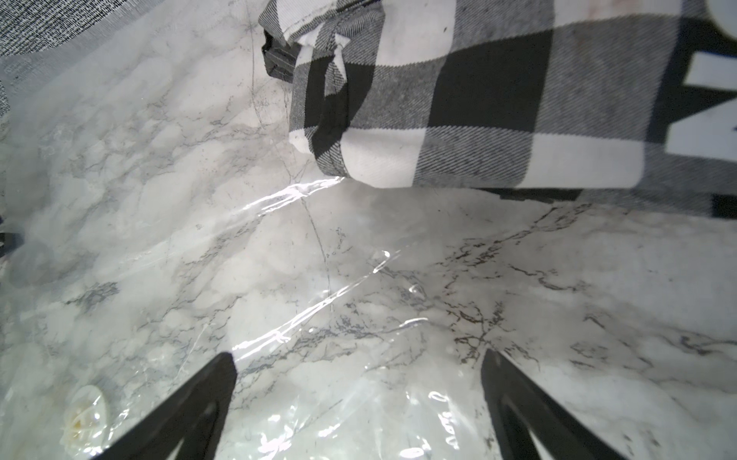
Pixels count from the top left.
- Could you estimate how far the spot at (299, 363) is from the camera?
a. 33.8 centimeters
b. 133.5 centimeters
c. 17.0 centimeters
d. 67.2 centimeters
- c
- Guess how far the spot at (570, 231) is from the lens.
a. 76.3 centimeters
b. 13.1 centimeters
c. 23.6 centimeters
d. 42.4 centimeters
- b
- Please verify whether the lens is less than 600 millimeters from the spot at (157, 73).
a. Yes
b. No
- a
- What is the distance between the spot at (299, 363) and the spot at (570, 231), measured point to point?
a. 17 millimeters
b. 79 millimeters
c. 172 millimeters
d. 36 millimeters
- c
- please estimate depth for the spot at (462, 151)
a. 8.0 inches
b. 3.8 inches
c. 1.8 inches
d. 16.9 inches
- b
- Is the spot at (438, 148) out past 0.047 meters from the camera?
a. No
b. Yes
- b
